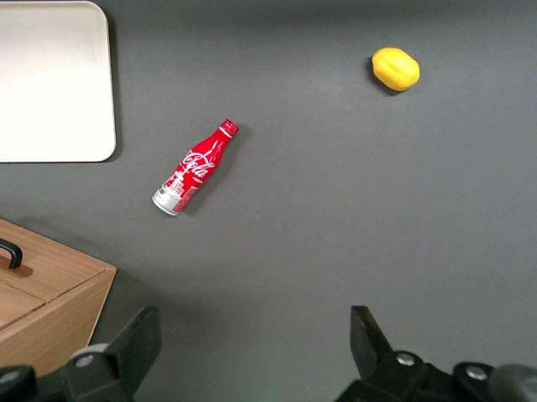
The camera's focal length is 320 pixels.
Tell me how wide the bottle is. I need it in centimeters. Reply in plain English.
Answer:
Something like 5.0cm.
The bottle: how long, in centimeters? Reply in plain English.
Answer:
It's about 18.7cm long.
